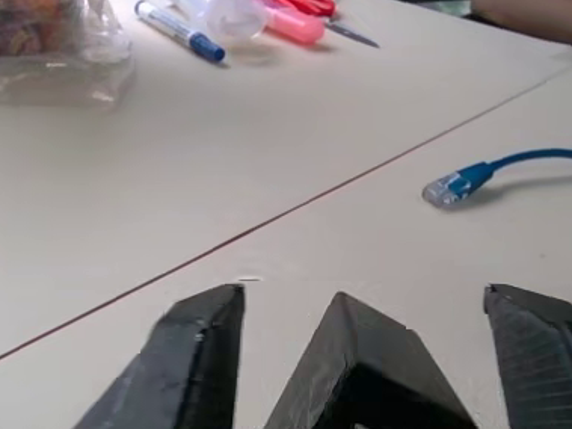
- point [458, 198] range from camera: 254 mm
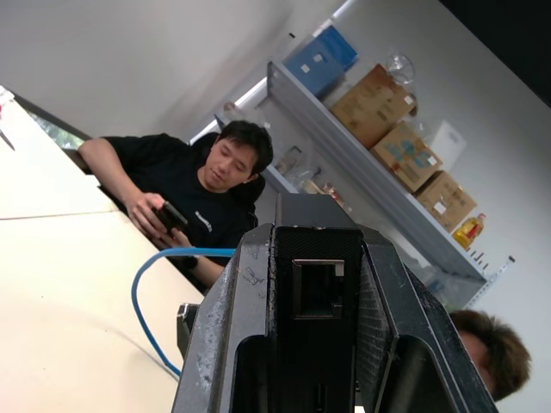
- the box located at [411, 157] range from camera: 1436 mm
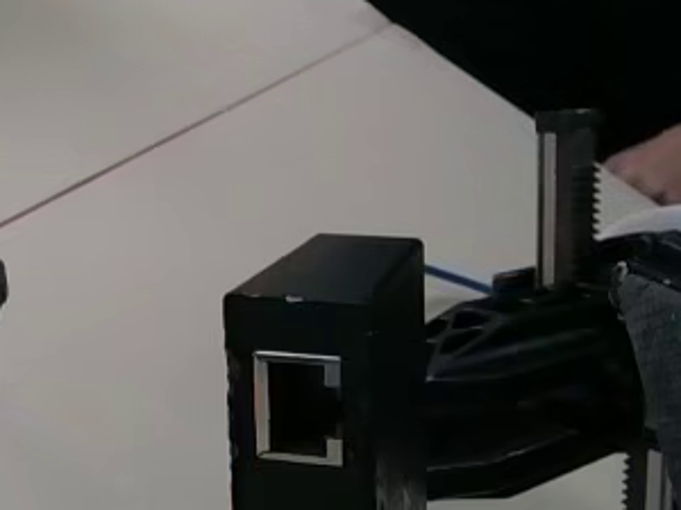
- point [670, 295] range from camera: 98 mm
